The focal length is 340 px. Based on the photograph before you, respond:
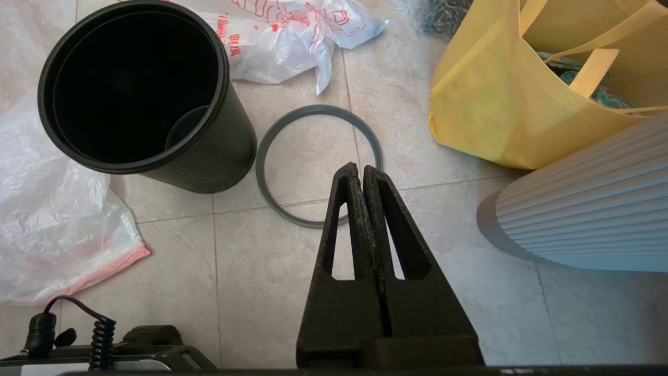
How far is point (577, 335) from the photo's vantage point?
2.003ft

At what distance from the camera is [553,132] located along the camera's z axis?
1.422 ft

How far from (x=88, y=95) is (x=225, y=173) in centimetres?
23.7

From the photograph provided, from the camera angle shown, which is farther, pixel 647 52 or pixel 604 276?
pixel 604 276

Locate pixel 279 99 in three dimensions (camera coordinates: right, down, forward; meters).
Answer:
(-0.119, -0.196, 0.719)

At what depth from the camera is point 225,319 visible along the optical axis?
63.2 centimetres

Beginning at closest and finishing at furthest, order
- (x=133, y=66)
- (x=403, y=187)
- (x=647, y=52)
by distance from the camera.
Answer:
(x=647, y=52) → (x=133, y=66) → (x=403, y=187)

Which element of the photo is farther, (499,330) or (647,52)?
(499,330)

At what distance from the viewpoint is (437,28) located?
2.346 feet

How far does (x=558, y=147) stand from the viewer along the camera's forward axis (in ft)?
1.51

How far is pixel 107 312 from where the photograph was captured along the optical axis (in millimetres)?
638

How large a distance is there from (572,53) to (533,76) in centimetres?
8.6

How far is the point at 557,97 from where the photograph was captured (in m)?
0.38

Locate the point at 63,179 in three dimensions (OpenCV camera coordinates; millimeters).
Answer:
(-513, -22, 622)

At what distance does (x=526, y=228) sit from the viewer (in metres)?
0.50

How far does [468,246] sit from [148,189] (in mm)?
659

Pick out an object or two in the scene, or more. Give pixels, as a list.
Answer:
- hoop (319,162)

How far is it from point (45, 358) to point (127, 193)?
1.171 feet
